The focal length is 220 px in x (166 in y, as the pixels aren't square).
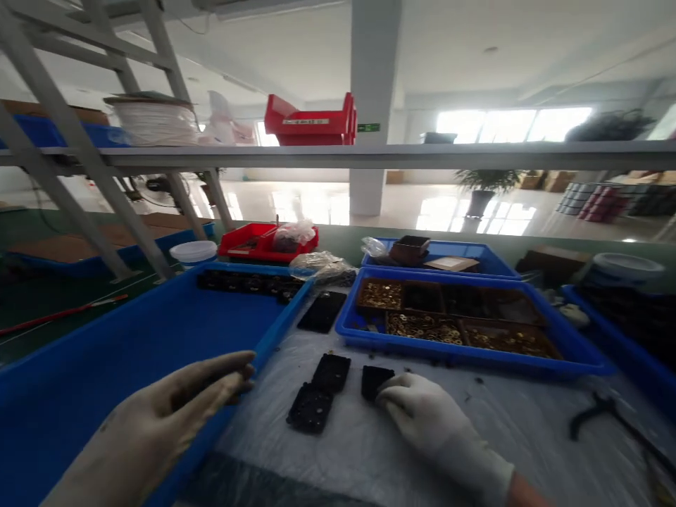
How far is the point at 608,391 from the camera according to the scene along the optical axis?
34.7 cm

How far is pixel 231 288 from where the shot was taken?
2.189 feet

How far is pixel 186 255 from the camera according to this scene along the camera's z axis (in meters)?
0.736

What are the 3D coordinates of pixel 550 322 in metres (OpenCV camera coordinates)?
(0.441, 0.188, 0.438)

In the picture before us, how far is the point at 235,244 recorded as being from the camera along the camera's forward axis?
903mm

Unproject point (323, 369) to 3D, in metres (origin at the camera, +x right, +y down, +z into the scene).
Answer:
(-0.025, 0.269, 0.388)

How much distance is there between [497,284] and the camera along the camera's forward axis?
0.570 m

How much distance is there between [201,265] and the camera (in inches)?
27.53

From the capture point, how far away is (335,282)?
66.4 cm

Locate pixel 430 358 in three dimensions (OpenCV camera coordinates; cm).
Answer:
(17.8, 26.5, 41.3)

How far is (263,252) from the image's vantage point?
2.635 feet

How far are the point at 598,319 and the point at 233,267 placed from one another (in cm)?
90.0

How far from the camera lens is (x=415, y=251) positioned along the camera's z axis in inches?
29.51
